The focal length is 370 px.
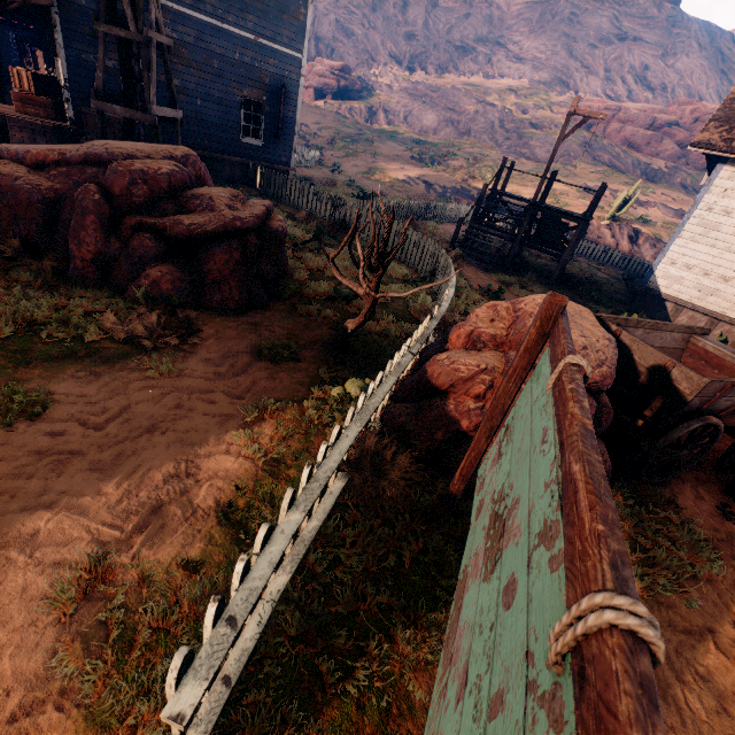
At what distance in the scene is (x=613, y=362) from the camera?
4.14 metres

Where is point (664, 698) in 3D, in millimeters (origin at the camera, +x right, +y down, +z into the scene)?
(2196, 2451, 2719)

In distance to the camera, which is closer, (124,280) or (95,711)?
(95,711)

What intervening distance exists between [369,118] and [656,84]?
43.2m

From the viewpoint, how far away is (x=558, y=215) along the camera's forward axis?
12.1 metres

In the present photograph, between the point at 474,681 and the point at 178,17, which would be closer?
the point at 474,681

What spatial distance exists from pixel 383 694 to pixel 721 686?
277cm

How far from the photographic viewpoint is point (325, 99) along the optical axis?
153ft

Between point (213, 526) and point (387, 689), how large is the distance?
1744mm

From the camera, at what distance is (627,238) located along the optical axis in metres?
23.4

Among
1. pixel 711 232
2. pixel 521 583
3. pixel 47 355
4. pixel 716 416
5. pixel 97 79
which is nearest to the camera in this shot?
pixel 521 583

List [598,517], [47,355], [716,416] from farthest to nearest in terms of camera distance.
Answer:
[716,416]
[47,355]
[598,517]

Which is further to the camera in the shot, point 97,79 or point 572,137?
point 572,137

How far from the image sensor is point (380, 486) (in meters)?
3.38

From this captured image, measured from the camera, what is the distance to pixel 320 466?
8.93 feet

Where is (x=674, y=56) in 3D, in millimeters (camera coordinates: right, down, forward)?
(46003, -46519, 55031)

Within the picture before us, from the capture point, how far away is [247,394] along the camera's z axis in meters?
4.55

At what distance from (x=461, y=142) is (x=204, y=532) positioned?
49.7m

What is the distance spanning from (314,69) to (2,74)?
129 ft

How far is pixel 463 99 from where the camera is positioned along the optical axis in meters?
47.7

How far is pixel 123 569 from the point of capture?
8.67ft

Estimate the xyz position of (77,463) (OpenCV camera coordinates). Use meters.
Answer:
(-2.56, 0.85, 3.25)

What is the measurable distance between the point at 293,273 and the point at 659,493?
746cm
